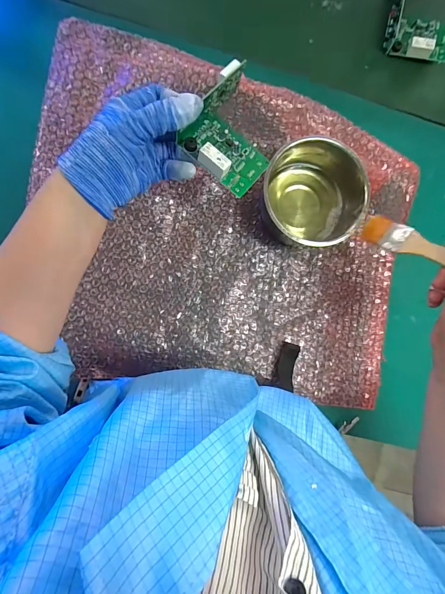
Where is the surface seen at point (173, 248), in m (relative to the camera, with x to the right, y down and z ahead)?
(-0.063, -0.063, 0.404)

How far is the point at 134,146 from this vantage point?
258mm

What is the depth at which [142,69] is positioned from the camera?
1.258 feet

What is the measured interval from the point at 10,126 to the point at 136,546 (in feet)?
2.130

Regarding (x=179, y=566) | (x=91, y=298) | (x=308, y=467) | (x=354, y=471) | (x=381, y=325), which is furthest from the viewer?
(x=381, y=325)

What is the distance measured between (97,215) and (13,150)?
0.422m

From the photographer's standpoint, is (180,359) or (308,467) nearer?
(308,467)

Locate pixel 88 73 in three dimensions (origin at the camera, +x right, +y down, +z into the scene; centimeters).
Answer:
(-16.7, -27.8, 38.9)

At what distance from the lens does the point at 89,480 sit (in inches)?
6.18

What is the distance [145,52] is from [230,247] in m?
0.261

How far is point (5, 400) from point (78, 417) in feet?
0.255

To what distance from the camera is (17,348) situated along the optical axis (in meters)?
0.241

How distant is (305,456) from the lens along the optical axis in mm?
236

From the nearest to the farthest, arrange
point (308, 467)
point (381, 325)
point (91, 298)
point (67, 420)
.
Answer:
point (67, 420), point (308, 467), point (91, 298), point (381, 325)

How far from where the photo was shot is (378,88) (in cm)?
45.1

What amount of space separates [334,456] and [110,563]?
240mm

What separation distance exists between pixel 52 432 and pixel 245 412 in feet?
0.391

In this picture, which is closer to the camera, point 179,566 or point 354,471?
point 179,566

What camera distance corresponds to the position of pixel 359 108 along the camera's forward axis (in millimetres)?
460

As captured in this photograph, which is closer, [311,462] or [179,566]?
[179,566]

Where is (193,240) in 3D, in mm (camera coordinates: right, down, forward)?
(-38, -74, 407)

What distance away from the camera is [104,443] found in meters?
0.178

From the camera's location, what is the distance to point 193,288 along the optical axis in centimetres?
40.8
